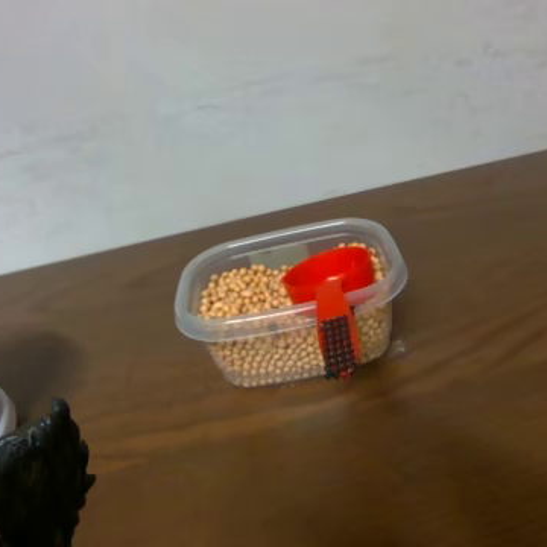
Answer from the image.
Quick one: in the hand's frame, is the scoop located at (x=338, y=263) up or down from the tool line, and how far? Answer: The up/down move of the end effector in its own frame that lines it up with the scoop located at (x=338, y=263) is 7.6 cm down.
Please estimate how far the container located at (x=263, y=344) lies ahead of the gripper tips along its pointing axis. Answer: Roughly 20.3 cm.
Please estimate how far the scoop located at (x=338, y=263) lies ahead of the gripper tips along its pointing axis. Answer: Roughly 26.3 cm.
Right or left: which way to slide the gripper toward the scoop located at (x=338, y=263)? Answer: That's right.
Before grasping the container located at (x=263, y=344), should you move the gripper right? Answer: No
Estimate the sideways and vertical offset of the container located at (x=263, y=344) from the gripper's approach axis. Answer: The gripper should go 3.5 cm to the left and 10.7 cm down.
